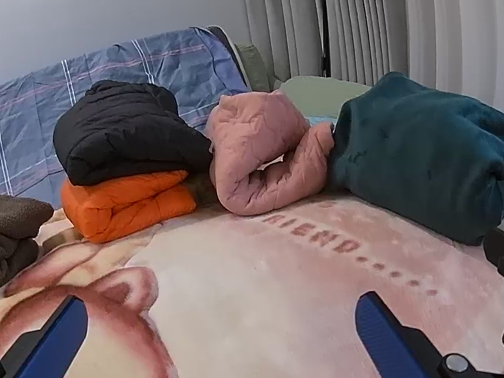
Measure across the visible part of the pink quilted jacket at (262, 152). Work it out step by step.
Actual span ≈ 19.2 cm
Edges: (213, 158), (332, 145)
Span in the image = √((332 - 213)² + (158 - 145)²) = 120 px
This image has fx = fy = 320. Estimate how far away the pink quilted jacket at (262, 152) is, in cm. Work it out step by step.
Distance from the camera = focal length × actual span / span in the image = 320 × 19.2 / 120 = 51.2 cm
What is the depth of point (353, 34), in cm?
100.7
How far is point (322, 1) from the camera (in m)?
1.076
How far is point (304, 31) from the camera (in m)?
1.214
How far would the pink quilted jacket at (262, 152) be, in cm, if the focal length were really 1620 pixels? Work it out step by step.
Distance from the camera = focal length × actual span / span in the image = 1620 × 19.2 / 120 = 259.2 cm
